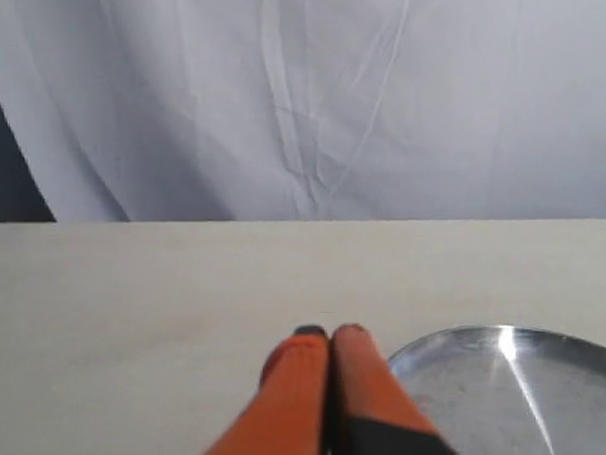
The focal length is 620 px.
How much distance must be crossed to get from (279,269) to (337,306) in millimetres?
80

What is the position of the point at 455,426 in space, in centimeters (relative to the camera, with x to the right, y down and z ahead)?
(10.6, 13.7, 43.1)

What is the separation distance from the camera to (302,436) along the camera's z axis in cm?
7.9

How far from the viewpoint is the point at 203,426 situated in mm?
428

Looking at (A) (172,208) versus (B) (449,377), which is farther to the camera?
(A) (172,208)

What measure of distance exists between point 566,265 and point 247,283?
1.124ft

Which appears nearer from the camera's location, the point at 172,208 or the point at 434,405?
the point at 434,405

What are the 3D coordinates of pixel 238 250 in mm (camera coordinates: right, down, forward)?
(-66, 24, 641)

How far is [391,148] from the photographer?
2.761 feet

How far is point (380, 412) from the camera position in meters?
0.084

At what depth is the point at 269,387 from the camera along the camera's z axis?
0.300ft

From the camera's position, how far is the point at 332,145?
830 mm

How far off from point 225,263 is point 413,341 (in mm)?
202

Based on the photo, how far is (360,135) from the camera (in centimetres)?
82.7

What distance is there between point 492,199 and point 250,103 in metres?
0.380

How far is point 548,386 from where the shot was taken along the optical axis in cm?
47.2

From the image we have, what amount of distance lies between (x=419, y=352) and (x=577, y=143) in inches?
21.00

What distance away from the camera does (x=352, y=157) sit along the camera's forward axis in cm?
84.2

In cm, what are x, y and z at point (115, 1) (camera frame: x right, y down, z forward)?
(-21.2, -25.5, 70.4)

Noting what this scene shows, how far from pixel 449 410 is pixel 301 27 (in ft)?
1.613
